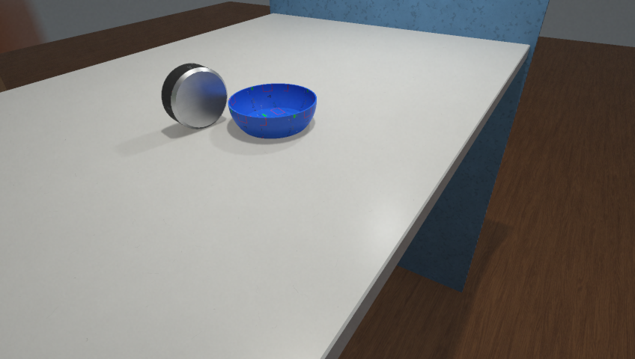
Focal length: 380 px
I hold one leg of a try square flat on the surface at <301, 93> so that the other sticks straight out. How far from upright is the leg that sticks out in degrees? 80°
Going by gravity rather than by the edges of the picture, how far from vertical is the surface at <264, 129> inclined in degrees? 18°
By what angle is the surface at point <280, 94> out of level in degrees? 73°
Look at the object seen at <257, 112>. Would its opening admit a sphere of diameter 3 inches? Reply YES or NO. YES
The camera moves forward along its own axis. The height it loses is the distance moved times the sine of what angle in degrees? 34°
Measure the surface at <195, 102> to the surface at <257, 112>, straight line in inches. 4 inches
